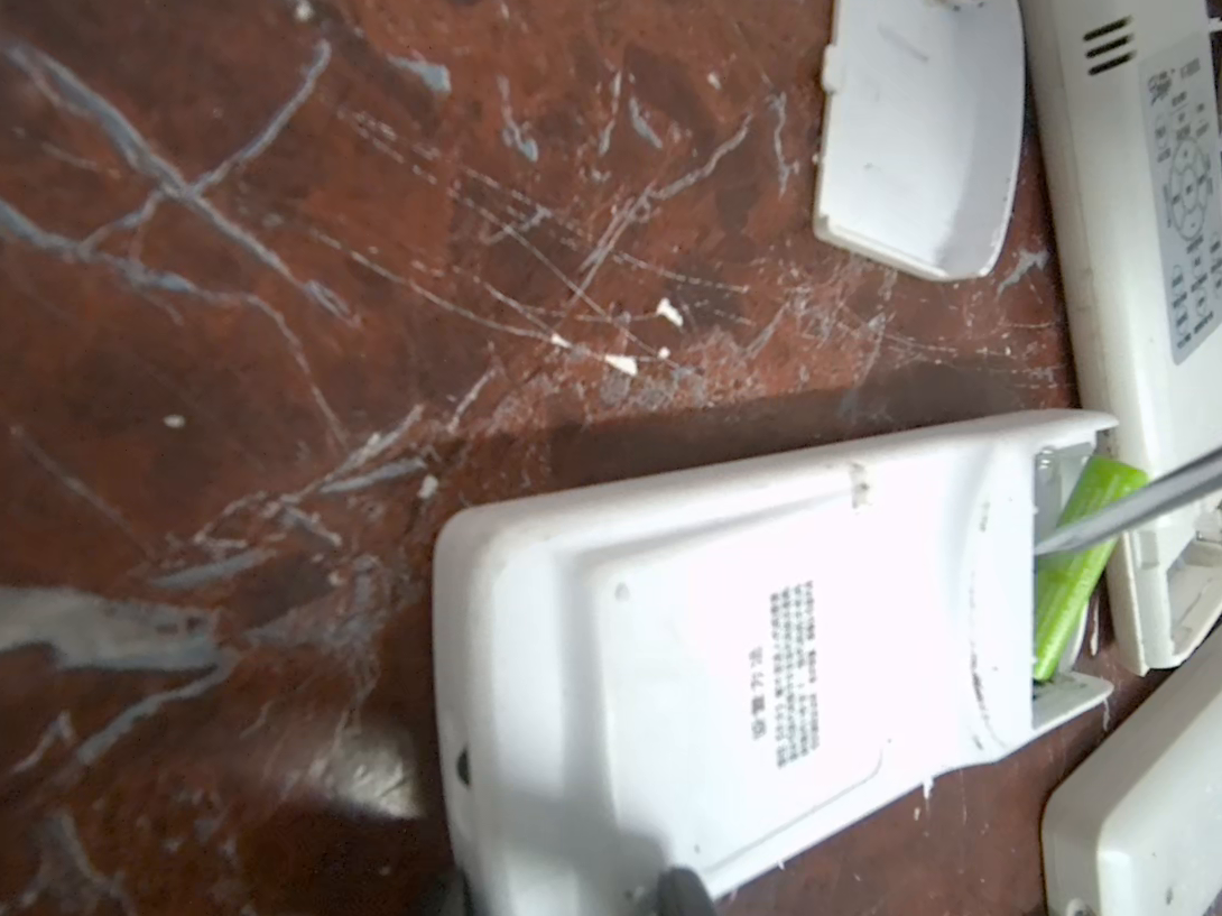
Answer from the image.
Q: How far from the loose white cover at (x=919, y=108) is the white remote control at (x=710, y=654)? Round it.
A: Roughly 10 centimeters.
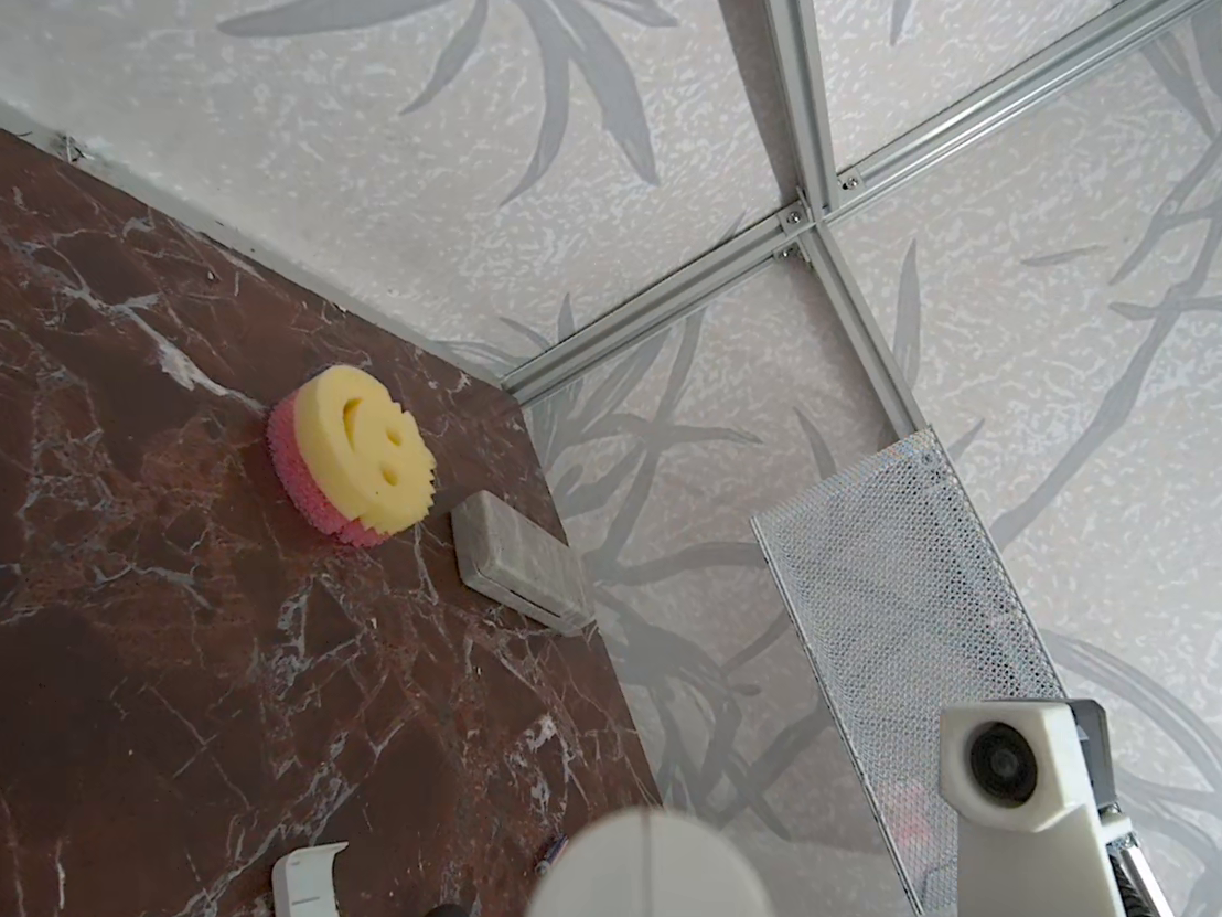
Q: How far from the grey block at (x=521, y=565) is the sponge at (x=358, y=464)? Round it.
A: Roughly 18 centimeters.
